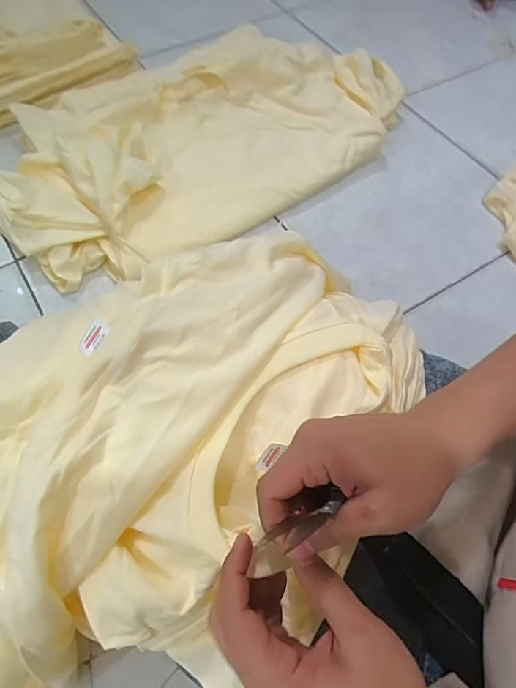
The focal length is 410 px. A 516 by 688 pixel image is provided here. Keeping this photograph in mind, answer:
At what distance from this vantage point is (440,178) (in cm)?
79.9

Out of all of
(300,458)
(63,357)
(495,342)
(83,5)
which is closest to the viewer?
(300,458)

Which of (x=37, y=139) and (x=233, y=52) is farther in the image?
(x=233, y=52)

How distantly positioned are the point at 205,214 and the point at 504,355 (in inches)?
19.15

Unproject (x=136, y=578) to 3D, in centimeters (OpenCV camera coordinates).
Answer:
(-8.5, 16.5, 28.3)

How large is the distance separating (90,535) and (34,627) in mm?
72

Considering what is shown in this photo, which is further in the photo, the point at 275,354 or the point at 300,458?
the point at 275,354

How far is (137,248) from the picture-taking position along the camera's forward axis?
61.1cm

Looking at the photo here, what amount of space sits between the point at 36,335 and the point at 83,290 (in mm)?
273

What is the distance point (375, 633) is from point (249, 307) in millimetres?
234

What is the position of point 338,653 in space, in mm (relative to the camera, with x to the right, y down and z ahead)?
(41, 160, 210)

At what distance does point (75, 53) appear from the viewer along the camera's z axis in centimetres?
74.8

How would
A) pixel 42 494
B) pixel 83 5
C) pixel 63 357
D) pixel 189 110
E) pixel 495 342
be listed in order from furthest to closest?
pixel 83 5, pixel 189 110, pixel 495 342, pixel 63 357, pixel 42 494

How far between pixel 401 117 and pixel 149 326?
0.790 metres

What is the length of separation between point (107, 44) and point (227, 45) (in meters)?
0.298

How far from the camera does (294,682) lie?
19.8 centimetres

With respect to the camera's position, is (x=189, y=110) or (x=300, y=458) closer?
(x=300, y=458)

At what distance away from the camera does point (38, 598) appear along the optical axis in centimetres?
28.1

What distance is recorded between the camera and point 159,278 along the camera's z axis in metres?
0.342

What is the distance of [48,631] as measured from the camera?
28.3 cm

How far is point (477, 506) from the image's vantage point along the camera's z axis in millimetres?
309

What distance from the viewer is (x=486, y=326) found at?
65.3 cm

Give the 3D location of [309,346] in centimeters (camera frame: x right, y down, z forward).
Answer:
(4.1, 0.2, 33.6)
